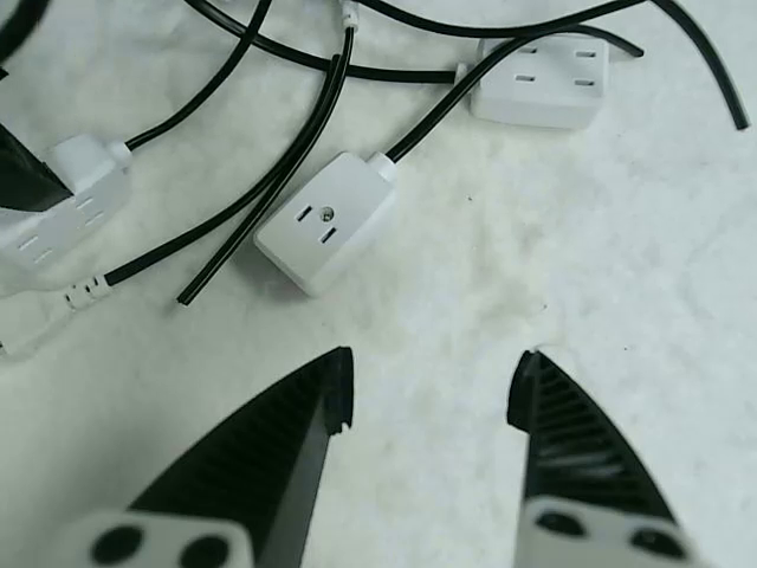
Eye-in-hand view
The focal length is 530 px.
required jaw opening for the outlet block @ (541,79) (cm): 4
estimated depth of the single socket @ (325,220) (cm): 19
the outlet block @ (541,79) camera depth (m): 0.20
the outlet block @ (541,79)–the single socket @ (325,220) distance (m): 0.10
